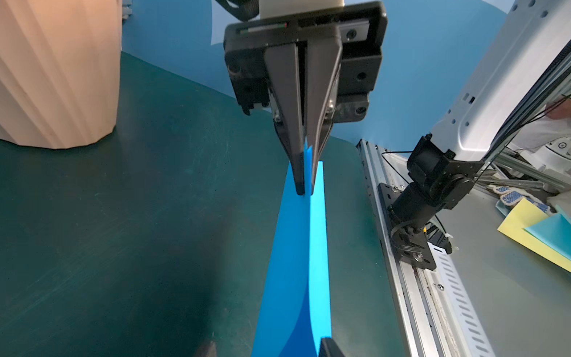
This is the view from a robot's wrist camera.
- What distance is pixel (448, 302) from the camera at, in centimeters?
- The depth is 34.3 centimeters.
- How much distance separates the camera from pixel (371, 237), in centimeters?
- 39.2 centimeters from the camera.
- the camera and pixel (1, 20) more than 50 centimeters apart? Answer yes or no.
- No.
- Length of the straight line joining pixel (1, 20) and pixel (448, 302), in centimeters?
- About 57.0 centimeters.
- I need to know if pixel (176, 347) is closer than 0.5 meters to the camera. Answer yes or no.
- Yes.
